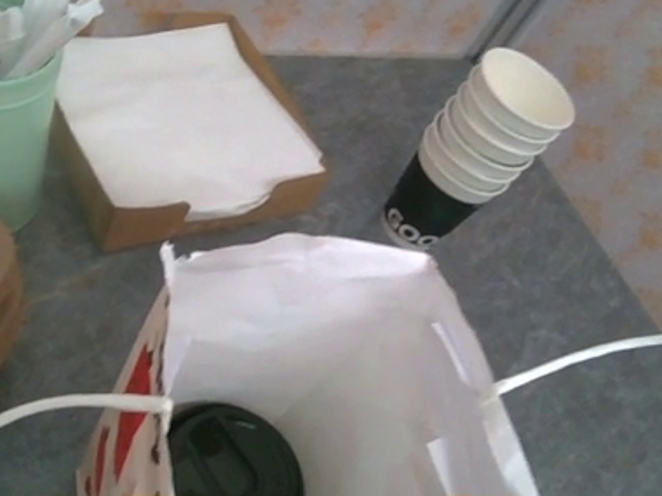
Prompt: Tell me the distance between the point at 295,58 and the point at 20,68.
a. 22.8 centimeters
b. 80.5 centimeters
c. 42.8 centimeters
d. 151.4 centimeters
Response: c.

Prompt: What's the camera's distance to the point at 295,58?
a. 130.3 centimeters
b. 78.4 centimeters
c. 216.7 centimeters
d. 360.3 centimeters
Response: b.

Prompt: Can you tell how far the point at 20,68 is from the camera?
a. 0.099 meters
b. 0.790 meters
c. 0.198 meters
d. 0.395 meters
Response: d.

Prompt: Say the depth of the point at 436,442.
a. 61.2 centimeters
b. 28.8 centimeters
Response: b.

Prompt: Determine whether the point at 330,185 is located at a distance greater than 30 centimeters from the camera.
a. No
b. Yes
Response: b.

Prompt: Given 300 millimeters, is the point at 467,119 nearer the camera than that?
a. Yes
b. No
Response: b.

